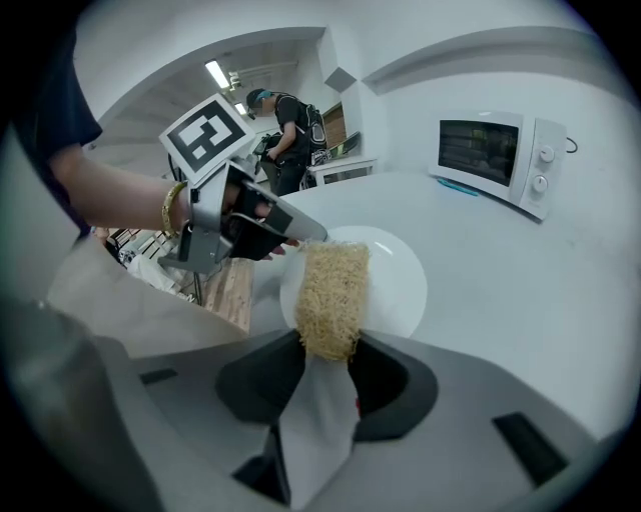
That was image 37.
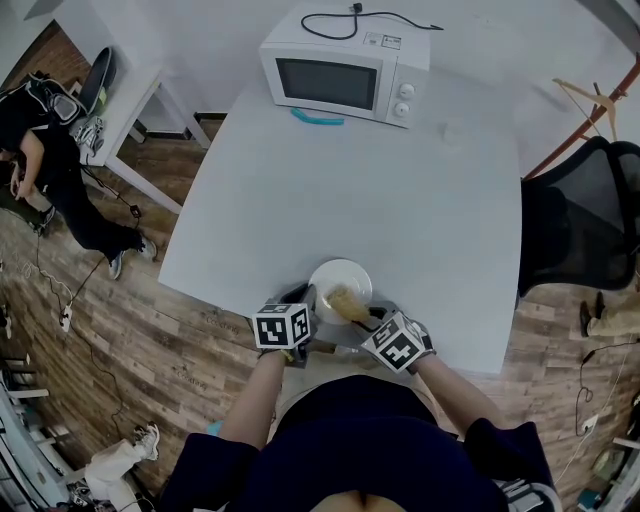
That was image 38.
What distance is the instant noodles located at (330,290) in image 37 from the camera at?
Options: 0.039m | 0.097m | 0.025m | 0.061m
0.097m
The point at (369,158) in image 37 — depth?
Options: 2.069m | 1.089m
1.089m
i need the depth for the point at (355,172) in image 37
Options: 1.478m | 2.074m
1.478m
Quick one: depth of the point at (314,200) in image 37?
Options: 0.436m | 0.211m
0.436m
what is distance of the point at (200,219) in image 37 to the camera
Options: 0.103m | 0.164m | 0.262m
0.103m
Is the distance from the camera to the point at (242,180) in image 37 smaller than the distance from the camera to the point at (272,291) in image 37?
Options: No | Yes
Yes
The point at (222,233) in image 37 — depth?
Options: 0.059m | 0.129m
0.129m
